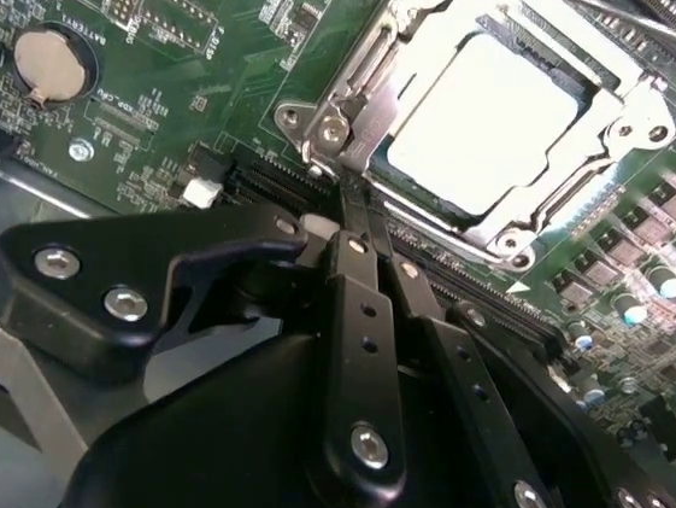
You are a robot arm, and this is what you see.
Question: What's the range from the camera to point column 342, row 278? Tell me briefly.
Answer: I'd estimate 10.0 cm.

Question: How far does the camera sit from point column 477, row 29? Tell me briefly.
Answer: Its depth is about 12.3 cm.

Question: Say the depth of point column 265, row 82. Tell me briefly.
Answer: About 13.7 cm from the camera.

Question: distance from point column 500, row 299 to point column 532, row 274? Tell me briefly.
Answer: About 1.4 cm, straight-line.

